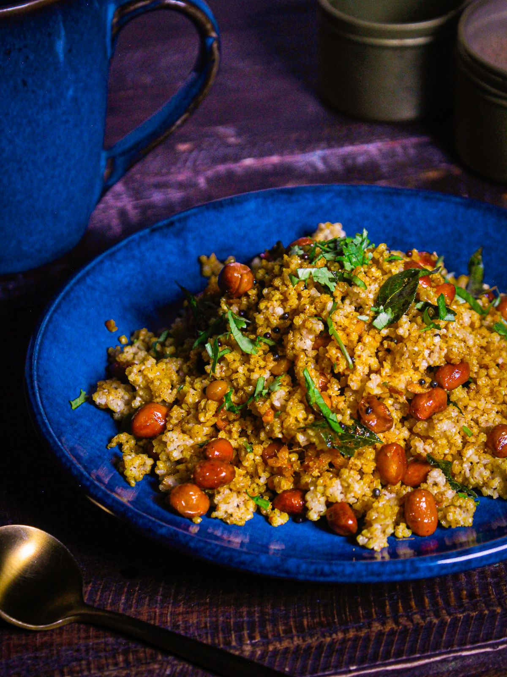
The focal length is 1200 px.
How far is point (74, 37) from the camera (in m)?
0.406
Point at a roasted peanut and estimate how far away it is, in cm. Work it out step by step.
Location: (421, 512)
Endpoints: (416, 489), (425, 535)
Apparent size = sqrt((425 - 416)^2 + (535 - 489)^2) = 47 px
True size ≈ 1.4 cm
Distance = focal length * true size / apparent size = 1200 * 1.4 / 47 = 35.7 cm
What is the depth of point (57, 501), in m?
0.394
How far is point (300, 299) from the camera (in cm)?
38.2
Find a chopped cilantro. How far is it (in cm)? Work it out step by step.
Location: (339, 342)
Endpoints: (327, 318), (352, 368)
Apparent size = sqrt((352 - 327)^2 + (368 - 318)^2) = 56 px
True size ≈ 1.7 cm
Distance = focal length * true size / apparent size = 1200 * 1.7 / 56 = 36.4 cm
